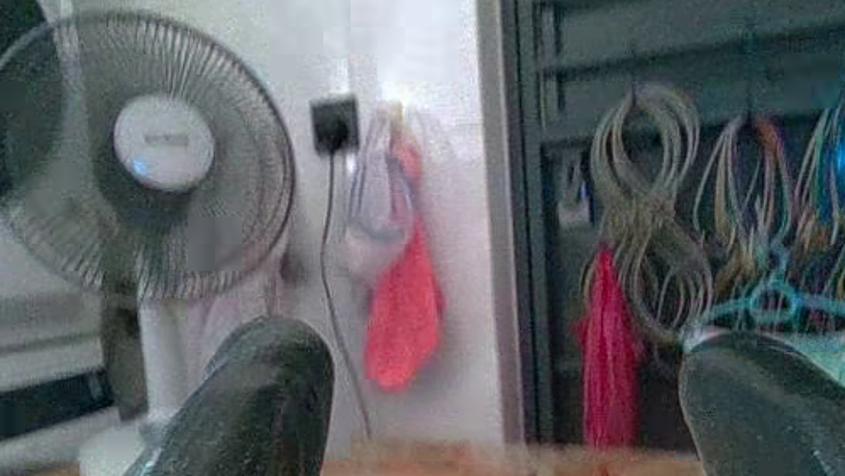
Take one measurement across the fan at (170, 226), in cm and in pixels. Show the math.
True span ≈ 28.9 cm
Edge pixels: (51, 267), (291, 185)
Apparent span = sqrt((291 - 51)^2 + (267 - 185)^2) = 254 px
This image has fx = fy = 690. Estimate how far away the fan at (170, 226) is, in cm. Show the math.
Distance from the camera = focal length * true span / apparent span = 690 * 28.9 / 254 = 78.5 cm
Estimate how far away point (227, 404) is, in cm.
7.4
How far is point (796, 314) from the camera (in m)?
0.921
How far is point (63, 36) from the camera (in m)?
0.750
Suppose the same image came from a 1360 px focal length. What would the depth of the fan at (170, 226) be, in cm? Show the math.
Distance from the camera = focal length * true span / apparent span = 1360 * 28.9 / 254 = 154.7 cm
